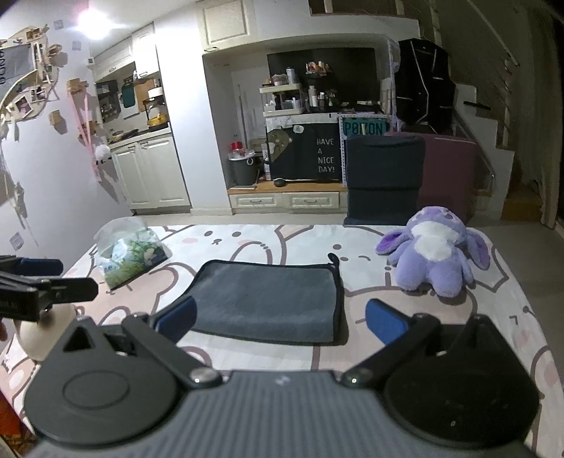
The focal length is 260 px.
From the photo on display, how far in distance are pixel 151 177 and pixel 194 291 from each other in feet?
7.787

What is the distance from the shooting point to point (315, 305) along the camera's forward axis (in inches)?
16.98

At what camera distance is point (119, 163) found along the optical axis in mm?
2377

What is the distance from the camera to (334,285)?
469 millimetres

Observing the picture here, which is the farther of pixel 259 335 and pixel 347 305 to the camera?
pixel 347 305

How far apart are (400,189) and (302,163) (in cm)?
111.1

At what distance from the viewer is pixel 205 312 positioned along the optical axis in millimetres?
430

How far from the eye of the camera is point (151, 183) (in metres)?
2.455

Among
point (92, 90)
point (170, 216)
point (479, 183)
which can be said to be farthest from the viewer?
point (170, 216)

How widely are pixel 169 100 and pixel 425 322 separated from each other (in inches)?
96.00

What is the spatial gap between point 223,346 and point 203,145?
2067 mm

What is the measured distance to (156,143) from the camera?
2.191 metres

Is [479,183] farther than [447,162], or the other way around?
[479,183]

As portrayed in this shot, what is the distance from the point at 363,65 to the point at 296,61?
0.585 m

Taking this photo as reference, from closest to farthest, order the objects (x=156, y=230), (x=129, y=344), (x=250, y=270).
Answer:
1. (x=129, y=344)
2. (x=250, y=270)
3. (x=156, y=230)

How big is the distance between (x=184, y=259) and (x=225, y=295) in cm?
19.8

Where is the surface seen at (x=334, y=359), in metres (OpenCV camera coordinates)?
(0.077, 0.177, 0.352)

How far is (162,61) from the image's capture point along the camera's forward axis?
5.575 feet

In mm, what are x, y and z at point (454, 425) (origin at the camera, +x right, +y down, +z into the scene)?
(34, 37, 33)

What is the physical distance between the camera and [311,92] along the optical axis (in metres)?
1.821

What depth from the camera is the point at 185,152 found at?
85.53 inches

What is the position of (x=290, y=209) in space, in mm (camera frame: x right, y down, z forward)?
(73, -259, 2276)

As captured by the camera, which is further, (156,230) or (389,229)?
(156,230)
